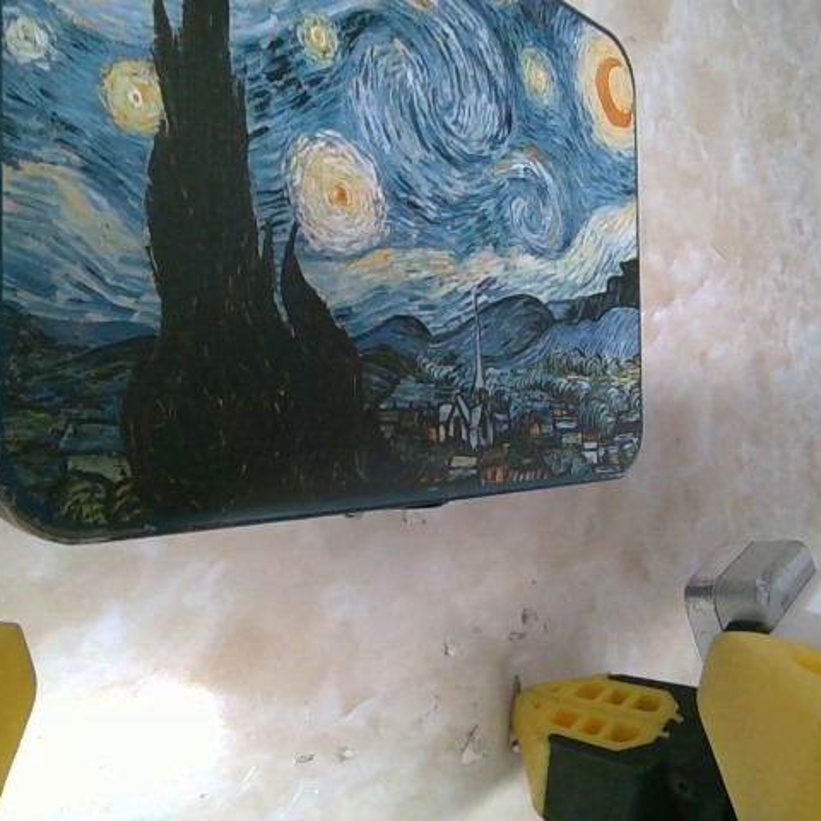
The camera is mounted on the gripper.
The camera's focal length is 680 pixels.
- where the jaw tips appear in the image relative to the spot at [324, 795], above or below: above
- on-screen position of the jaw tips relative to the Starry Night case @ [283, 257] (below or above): below
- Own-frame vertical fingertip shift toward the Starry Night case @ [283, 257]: up
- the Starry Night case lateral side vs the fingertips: left
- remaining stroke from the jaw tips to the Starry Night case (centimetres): 5.2
